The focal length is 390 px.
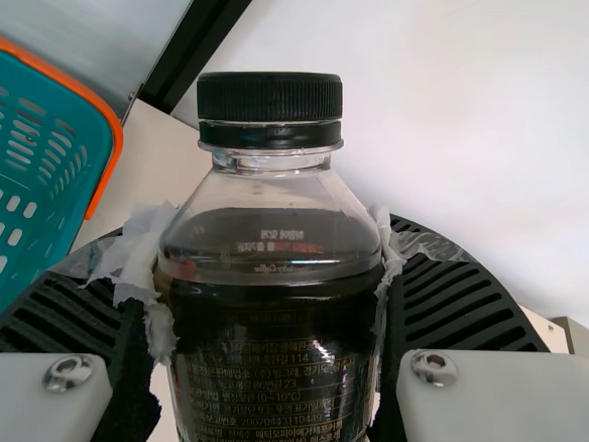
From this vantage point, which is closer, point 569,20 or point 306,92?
point 306,92

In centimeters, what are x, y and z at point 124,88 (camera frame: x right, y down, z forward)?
(-21.0, -16.4, 48.6)

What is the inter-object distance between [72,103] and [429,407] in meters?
0.408

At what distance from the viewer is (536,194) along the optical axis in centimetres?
58.3

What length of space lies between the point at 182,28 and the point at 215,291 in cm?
36.8

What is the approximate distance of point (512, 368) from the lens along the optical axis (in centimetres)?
6.6

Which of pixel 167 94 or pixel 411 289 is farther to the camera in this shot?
pixel 167 94

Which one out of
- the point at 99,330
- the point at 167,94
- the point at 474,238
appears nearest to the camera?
the point at 99,330

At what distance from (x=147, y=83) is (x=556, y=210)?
2.018ft

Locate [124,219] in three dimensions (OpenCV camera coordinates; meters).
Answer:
(-0.173, -0.002, 0.401)

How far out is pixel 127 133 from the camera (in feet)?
1.421

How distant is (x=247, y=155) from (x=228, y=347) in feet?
0.147

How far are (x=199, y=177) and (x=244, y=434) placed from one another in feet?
1.340

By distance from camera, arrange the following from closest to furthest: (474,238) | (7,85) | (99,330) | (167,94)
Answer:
1. (99,330)
2. (7,85)
3. (167,94)
4. (474,238)

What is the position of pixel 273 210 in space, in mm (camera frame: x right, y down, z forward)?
(-5, -3, 94)

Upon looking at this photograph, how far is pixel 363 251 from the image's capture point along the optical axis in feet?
0.313

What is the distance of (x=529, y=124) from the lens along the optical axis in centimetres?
47.8

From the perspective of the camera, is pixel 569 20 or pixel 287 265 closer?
pixel 287 265

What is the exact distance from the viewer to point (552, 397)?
0.061 m

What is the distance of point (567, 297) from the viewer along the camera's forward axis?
0.857 meters

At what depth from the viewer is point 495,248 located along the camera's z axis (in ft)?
2.375

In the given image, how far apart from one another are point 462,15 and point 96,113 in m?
0.366

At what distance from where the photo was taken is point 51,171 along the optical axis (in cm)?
42.5
